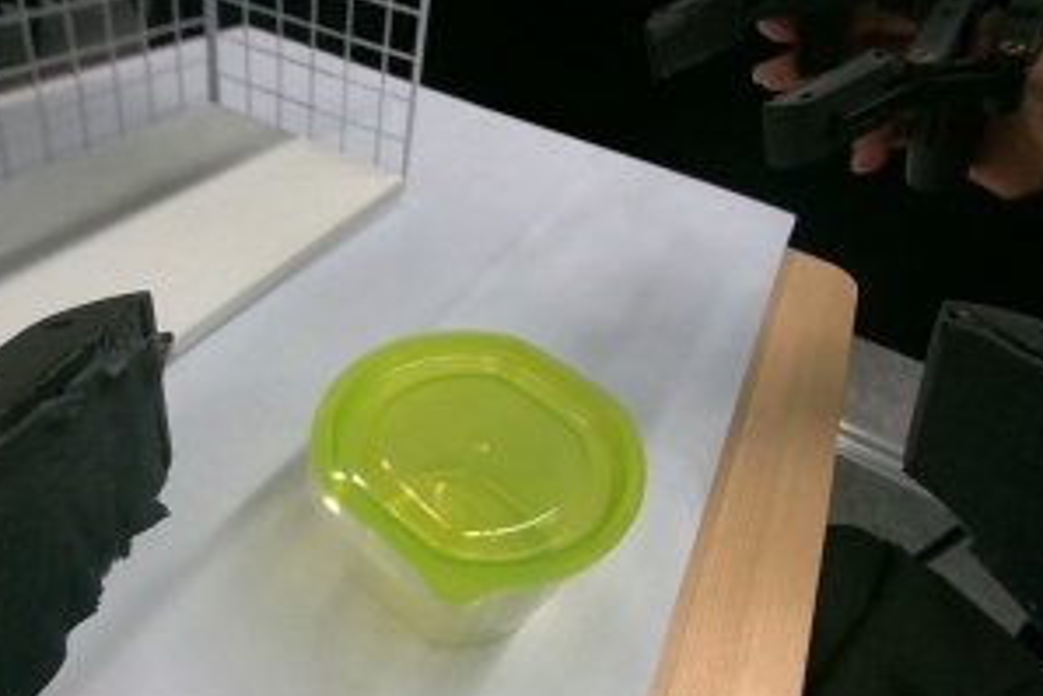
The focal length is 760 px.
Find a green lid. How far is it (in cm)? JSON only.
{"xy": [477, 459], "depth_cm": 25.1}
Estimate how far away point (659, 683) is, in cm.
27.3
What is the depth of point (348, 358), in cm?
35.5
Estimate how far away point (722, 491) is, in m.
0.351
